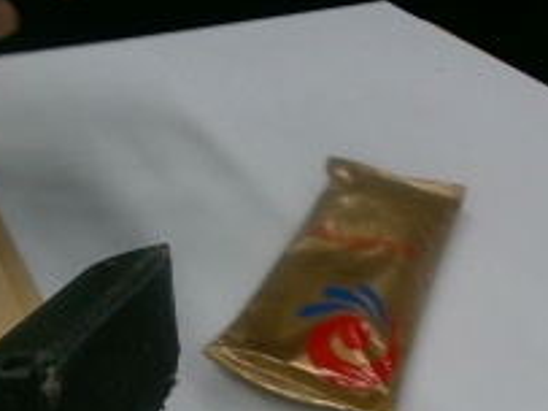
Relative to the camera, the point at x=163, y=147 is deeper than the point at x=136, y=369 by 0.38 m.
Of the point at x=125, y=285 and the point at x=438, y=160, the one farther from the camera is the point at x=438, y=160.
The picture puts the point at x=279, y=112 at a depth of 0.51 m.
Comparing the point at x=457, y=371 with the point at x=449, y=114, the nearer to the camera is the point at x=457, y=371.
